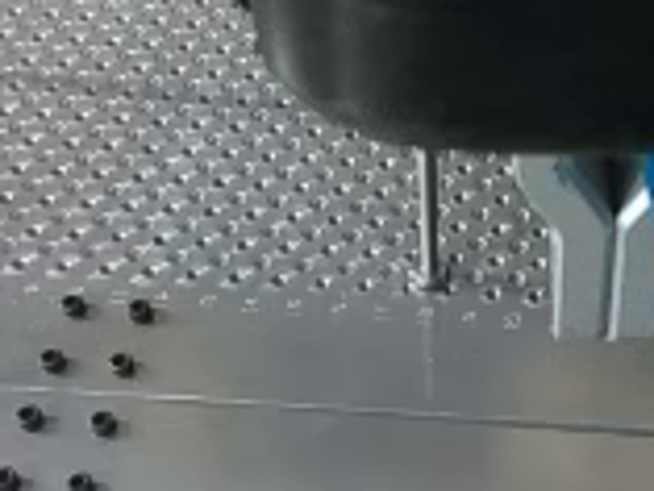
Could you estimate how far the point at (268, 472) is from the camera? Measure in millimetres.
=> Its depth is about 529 millimetres.
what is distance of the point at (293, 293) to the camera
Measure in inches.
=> 23.3 inches from the camera.
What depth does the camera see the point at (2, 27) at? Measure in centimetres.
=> The camera is 73.7 centimetres from the point at (2, 27).
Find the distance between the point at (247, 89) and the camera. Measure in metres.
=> 0.688 metres, roughly.
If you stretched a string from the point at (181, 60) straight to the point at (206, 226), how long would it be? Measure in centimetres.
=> Best guess: 12.6 centimetres.
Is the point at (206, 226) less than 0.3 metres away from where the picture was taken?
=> no
